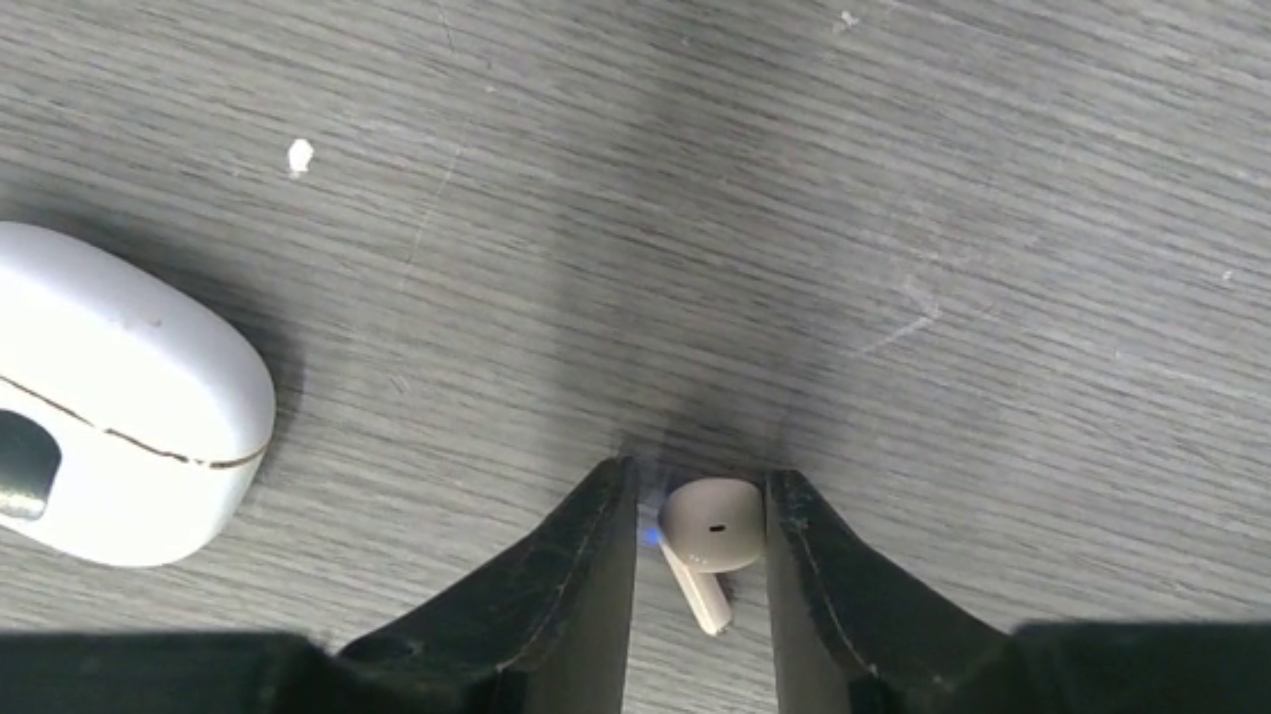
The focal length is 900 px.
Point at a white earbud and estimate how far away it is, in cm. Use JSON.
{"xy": [713, 518], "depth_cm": 14.8}
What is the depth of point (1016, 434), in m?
0.146
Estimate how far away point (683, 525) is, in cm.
14.9
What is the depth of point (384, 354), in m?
0.143
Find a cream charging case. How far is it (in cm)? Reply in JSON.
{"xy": [124, 398], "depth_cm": 12.2}
